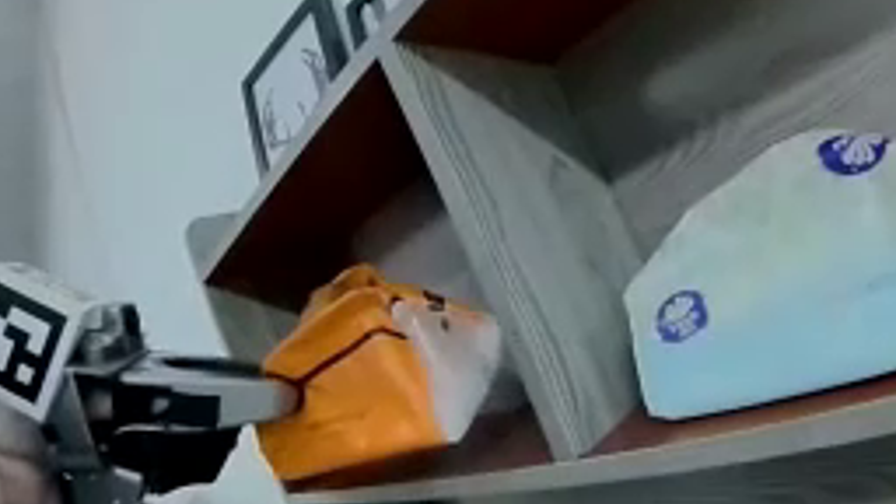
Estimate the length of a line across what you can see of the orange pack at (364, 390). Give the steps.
True size ≈ 12.2 cm
Edges: (343, 468), (395, 283)
Size in the image = √((395 - 343)² + (468 - 283)²) = 192 px
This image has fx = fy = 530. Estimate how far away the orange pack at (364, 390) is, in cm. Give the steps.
Distance = focal length · true size / size in the image = 530 · 12.2 / 192 = 33.7 cm
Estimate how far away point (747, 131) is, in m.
0.248
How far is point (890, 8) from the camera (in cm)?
18.0
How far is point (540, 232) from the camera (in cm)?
24.5
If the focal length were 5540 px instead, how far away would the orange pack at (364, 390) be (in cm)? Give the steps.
Distance = focal length · true size / size in the image = 5540 · 12.2 / 192 = 352.0 cm
